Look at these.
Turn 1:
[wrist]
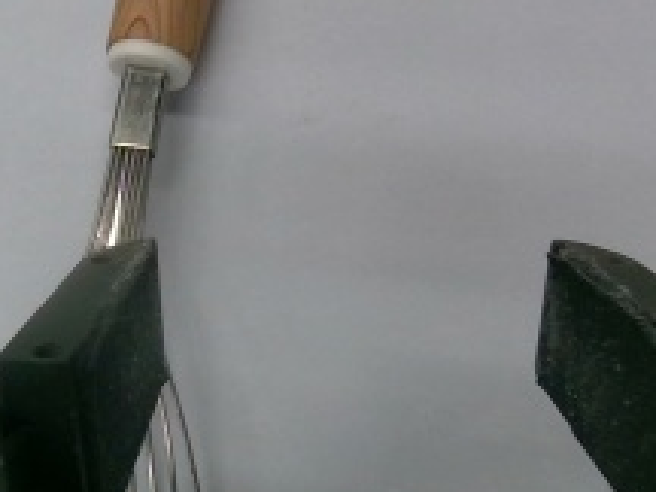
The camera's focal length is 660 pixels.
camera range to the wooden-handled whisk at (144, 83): 154 millimetres.
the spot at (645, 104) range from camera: 161 millimetres.
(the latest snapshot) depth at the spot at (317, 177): 163 millimetres.
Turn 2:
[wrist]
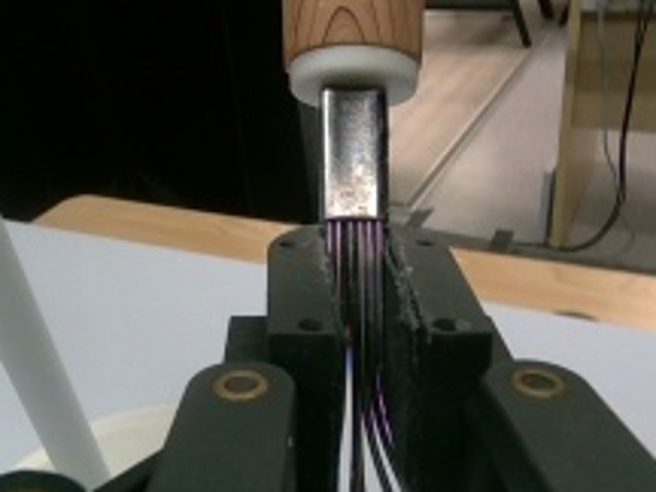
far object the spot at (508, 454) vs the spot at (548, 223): The spot at (548, 223).
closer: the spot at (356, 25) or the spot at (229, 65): The spot at (356, 25).
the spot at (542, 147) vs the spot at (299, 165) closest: The spot at (299, 165).
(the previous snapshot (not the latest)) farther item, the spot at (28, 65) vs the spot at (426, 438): The spot at (28, 65).
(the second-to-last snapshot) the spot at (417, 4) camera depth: 172 millimetres.
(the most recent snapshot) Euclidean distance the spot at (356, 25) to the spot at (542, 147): 2281 millimetres.
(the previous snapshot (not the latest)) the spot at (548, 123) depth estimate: 162 millimetres.
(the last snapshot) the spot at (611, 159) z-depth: 1935 millimetres.
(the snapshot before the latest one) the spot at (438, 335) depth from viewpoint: 151 millimetres.
